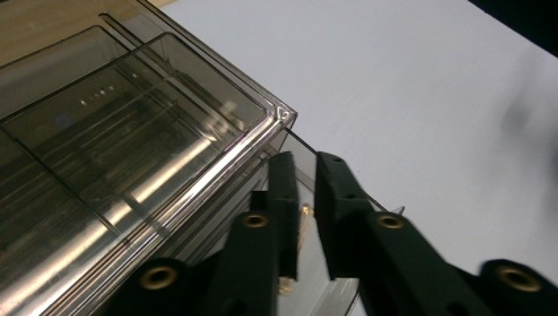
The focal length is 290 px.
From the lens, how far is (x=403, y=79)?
31.4cm

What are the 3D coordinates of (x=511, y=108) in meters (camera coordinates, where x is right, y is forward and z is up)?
(0.276, 0.337, 0.059)

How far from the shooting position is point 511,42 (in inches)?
15.96

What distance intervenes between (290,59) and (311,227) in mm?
167

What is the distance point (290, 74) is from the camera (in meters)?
0.277

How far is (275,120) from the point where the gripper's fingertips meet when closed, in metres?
0.026

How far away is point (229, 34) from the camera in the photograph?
282 mm

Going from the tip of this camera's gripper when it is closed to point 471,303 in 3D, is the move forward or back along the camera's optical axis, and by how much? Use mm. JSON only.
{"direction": "back", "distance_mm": 66}

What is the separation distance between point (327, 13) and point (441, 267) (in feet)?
1.113

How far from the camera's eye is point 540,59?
0.401 m

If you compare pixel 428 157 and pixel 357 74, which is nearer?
pixel 428 157

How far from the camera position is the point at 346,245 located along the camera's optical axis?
0.259 ft

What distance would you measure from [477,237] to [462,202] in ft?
0.104

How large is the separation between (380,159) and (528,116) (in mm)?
227

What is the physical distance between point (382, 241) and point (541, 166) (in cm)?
35.3

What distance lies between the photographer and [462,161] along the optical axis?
0.280 metres

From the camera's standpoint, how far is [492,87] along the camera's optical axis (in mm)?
347

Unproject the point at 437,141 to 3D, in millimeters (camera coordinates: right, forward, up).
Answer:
(158, 284, 17)

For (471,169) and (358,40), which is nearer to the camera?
(471,169)

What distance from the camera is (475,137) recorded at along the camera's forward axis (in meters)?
0.300

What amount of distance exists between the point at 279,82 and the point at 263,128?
162 mm

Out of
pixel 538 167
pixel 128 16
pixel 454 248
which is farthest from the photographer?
pixel 538 167

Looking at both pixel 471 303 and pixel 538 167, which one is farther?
pixel 538 167

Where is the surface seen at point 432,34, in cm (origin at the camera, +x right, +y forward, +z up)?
(19.9, 36.8, 16.0)

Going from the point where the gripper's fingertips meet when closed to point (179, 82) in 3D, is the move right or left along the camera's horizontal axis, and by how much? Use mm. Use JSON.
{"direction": "left", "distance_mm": 64}

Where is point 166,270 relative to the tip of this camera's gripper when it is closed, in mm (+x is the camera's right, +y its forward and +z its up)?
(-32, -56, -15)

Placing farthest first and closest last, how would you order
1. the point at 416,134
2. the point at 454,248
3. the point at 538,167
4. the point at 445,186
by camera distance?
the point at 538,167 > the point at 416,134 > the point at 445,186 > the point at 454,248
